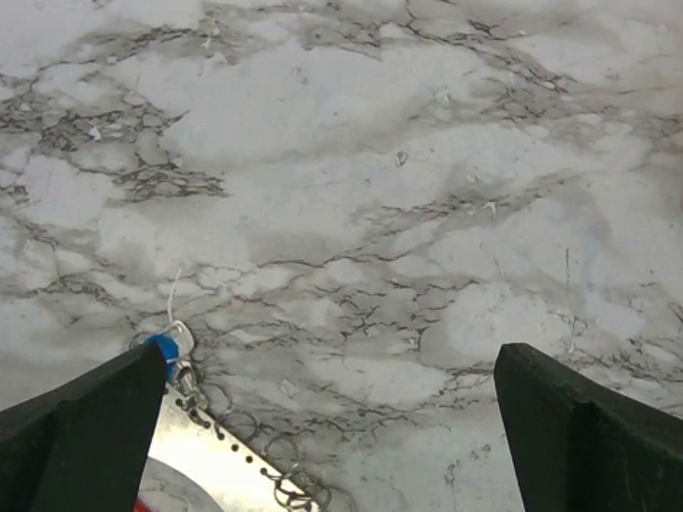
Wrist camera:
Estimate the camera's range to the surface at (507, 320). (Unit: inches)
12.0
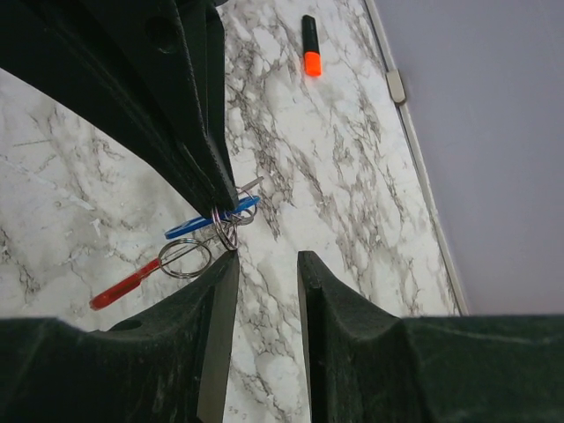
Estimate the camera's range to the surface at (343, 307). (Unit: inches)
3.3
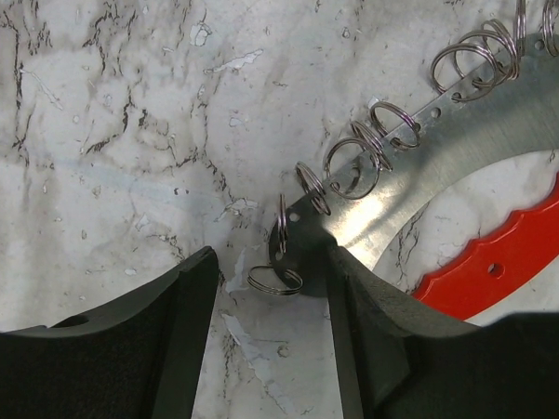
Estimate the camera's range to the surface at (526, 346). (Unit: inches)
1.2
